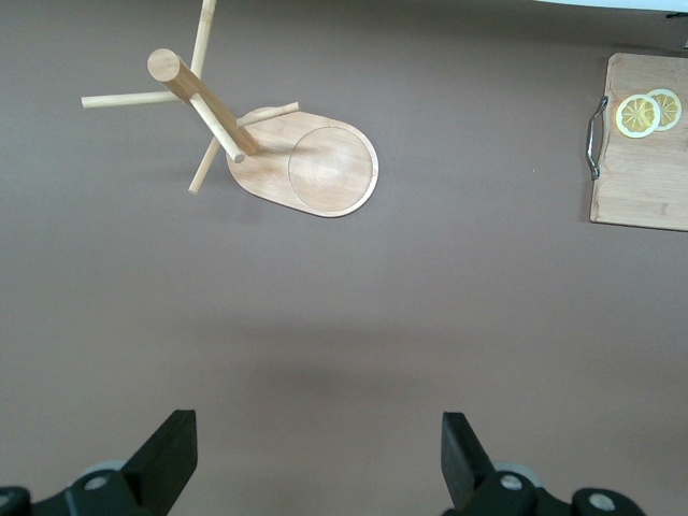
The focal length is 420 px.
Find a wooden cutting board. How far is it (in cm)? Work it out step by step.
Pixel: (641, 187)
Edge pixels: (638, 225), (653, 56)
Apparent span = sqrt((653 - 638)**2 + (225 - 56)**2) = 170 px
True span ~ 23.4 cm
Distance = focal length * true span / apparent span = 420 * 23.4 / 170 = 57.8 cm
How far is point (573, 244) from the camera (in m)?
0.607
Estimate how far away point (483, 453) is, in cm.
12.0
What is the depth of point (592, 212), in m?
0.597
